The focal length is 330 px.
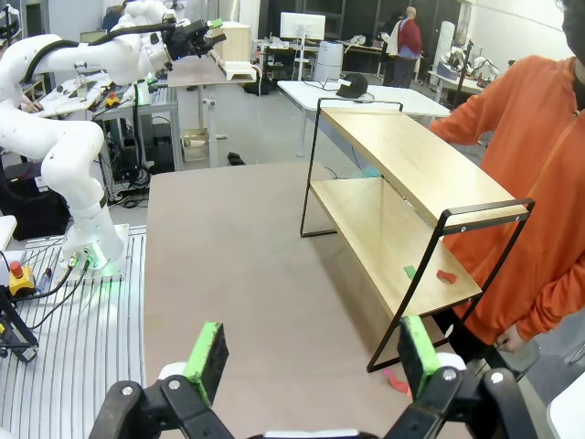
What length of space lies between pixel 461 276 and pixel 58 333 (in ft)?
3.100

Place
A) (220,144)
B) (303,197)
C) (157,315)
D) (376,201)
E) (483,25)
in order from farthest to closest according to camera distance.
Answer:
(483,25)
(220,144)
(303,197)
(376,201)
(157,315)

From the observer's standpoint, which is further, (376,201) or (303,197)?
(303,197)

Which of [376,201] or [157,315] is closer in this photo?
[157,315]

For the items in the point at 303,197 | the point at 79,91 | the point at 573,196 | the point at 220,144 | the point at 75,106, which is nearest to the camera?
the point at 573,196

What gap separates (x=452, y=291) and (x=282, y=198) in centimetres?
58.6

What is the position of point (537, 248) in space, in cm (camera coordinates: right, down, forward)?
(46.9, 4.0, 50.4)

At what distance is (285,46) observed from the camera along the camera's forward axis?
4.909 meters

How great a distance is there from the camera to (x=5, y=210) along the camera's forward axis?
1727 millimetres

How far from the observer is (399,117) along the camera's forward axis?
0.654 metres

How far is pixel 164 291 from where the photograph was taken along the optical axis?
0.668 metres

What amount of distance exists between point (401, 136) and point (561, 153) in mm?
305

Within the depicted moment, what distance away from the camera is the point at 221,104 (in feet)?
14.311

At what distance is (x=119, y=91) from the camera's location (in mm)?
2144

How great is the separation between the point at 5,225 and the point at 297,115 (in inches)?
149.39

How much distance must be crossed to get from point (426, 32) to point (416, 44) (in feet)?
9.397

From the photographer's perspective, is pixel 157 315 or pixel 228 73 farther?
pixel 228 73

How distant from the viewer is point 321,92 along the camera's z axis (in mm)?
2016

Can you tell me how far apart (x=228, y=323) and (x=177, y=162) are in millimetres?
1974

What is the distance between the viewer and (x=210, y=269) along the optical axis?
2.406ft

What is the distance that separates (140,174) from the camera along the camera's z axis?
7.410 feet

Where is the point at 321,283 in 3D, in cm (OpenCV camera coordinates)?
(6.7, 12.6, 72.4)

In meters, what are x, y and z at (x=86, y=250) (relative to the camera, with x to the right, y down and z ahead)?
(-0.584, 0.065, 0.812)
